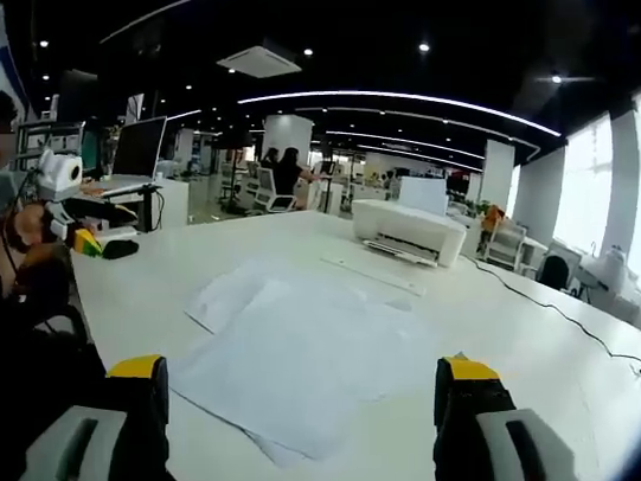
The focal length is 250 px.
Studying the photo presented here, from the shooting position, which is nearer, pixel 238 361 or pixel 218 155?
pixel 238 361

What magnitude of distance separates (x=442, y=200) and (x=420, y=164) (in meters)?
4.872

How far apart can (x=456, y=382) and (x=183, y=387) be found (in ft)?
0.863

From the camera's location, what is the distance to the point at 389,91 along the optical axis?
3569 mm

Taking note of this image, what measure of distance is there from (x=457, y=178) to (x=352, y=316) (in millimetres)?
5928

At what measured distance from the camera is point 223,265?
52.2 cm

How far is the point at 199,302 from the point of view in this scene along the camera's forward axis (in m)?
0.370

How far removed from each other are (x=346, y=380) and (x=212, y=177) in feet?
17.694

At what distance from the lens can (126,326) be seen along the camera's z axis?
26.5 centimetres

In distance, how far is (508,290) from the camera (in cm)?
64.7

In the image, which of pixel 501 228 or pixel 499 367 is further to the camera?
pixel 501 228

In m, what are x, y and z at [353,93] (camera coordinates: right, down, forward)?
(0.640, -2.647, 3.896)

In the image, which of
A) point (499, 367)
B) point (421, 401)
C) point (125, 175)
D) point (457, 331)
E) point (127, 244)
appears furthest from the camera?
point (125, 175)

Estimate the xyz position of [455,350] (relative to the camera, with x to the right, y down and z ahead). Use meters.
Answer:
(0.232, 0.181, 0.347)

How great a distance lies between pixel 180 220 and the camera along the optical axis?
199.7cm

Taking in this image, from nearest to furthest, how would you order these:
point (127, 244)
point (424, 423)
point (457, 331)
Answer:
point (424, 423)
point (457, 331)
point (127, 244)

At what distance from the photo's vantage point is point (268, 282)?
0.488m

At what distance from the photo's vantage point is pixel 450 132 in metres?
4.987

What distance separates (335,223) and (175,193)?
61.08 inches

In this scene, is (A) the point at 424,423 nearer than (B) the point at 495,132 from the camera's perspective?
Yes

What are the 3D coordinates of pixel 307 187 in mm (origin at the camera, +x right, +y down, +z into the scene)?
(-192, -804, 3739)

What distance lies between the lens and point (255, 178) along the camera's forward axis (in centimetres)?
376.2

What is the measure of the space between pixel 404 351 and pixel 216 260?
445mm
